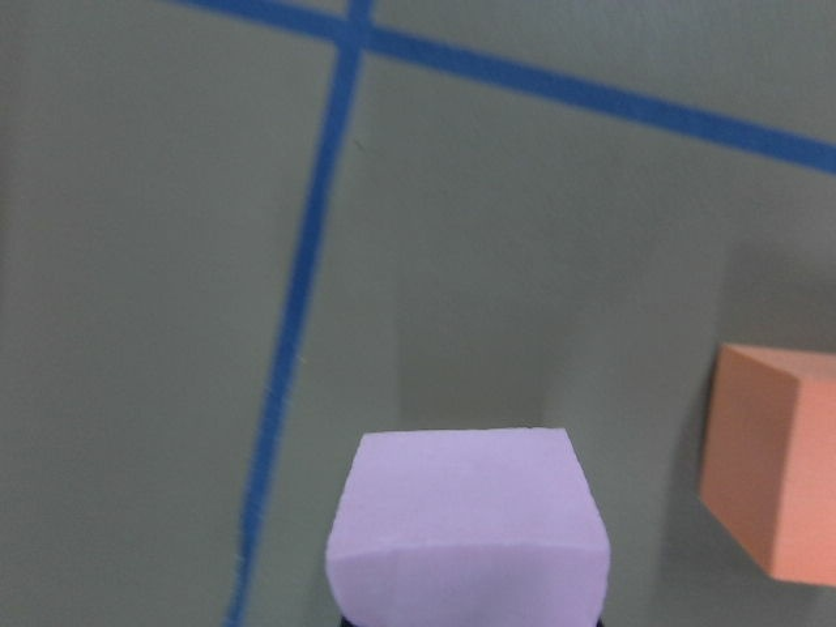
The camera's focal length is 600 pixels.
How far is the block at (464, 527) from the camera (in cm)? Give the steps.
Real size ≈ 6.5 cm
Endpoints: (332, 527), (604, 527)
Size in pixels = 604 - 332 = 272 px
Depth = focal length · real size / size in pixels = 600 · 6.5 / 272 = 14.3 cm
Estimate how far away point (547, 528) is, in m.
0.140
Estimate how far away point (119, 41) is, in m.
0.246
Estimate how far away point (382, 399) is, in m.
0.254
